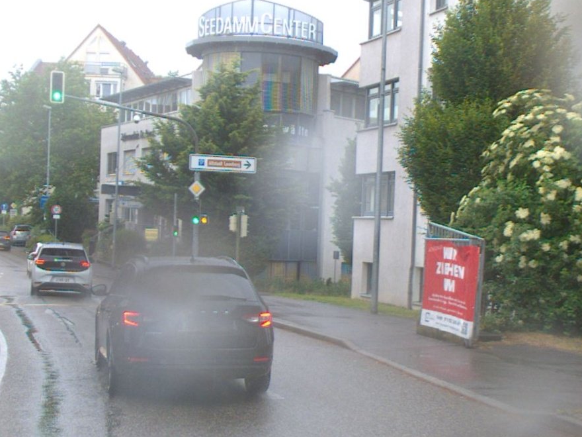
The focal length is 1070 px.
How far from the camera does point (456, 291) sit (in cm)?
1868

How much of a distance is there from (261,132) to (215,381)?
46.8m

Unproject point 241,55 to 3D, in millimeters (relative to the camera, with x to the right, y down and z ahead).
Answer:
(-2811, -8801, 61484)

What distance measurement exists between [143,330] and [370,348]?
7.93 meters

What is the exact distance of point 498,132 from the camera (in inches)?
912

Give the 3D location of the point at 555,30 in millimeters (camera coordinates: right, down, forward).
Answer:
(5907, -4007, 23878)

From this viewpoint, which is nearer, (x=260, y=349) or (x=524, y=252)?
(x=260, y=349)

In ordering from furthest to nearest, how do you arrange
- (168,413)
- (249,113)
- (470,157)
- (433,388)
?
(249,113) → (470,157) → (433,388) → (168,413)

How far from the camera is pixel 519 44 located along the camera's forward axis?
77.2 feet

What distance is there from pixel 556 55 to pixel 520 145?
2.76 m

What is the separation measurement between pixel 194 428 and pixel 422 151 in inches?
594

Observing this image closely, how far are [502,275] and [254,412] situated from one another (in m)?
11.4

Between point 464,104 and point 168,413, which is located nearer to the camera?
point 168,413

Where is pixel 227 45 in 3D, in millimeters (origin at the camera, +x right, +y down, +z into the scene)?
(-3584, -9346, 61287)

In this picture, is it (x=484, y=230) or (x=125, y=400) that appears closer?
(x=125, y=400)

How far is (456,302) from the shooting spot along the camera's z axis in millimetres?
18655

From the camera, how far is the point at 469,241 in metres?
21.4

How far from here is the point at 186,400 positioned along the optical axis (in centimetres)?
1048

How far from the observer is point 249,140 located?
54876mm

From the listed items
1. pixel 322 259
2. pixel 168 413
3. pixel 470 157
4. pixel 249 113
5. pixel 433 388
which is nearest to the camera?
pixel 168 413

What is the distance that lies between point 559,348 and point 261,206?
37768 mm

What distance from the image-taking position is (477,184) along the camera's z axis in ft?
76.2

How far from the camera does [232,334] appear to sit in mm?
10565
